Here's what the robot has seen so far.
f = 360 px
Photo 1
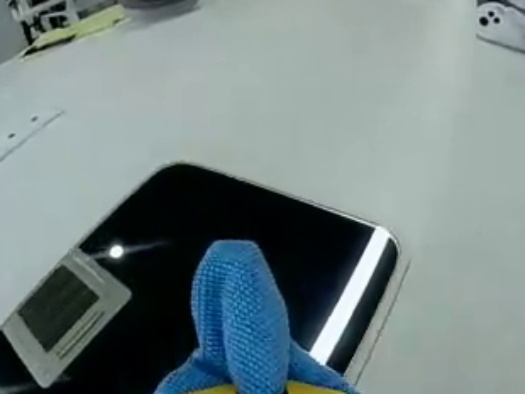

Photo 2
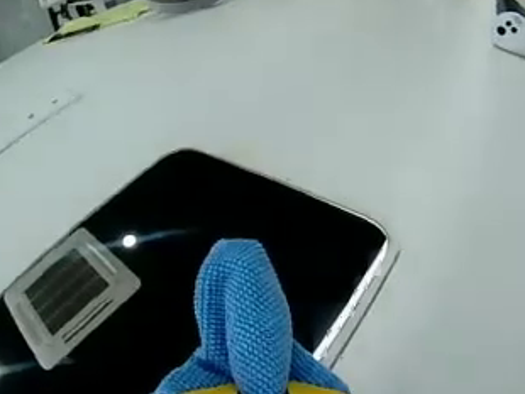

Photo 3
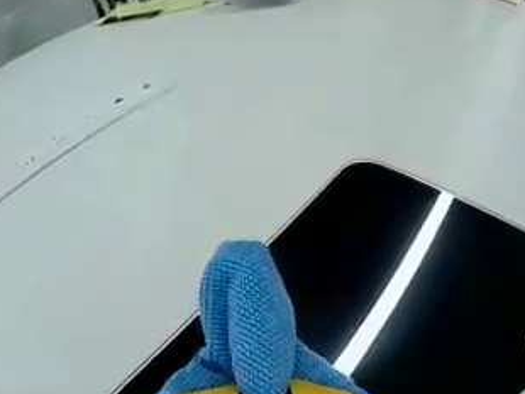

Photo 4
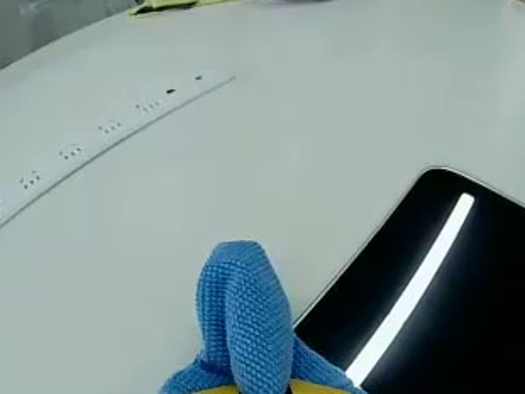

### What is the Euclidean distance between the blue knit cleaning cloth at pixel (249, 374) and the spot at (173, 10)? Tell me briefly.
About 74.7 cm, straight-line.

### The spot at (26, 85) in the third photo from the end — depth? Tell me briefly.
Approximately 47.4 cm.

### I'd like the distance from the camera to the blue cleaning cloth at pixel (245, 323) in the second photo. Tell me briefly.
Roughly 11.2 cm.

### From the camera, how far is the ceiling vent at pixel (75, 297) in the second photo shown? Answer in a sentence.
It's 16.3 cm away.

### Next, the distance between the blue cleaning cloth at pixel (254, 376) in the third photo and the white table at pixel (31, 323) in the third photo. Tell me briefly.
roughly 13.8 cm

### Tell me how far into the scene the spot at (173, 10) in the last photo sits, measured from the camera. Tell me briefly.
About 66.8 cm from the camera.

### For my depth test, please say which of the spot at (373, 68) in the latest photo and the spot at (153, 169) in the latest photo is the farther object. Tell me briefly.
Farther: the spot at (373, 68) in the latest photo

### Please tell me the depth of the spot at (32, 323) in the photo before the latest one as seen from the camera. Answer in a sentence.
It's roughly 15.7 cm from the lens.

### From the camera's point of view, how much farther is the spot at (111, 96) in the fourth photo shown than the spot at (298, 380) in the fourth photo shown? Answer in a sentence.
The spot at (111, 96) in the fourth photo shown sits 25.6 cm further back.

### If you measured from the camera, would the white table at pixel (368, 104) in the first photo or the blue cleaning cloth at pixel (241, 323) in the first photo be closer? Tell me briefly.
Going with the blue cleaning cloth.

